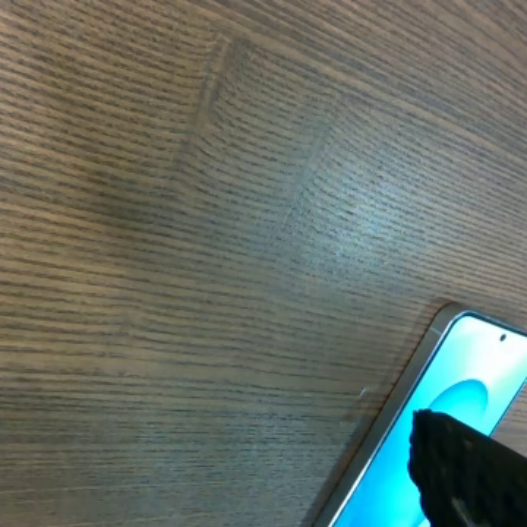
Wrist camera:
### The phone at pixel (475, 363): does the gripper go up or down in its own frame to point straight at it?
down

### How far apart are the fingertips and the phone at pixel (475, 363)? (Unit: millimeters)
148

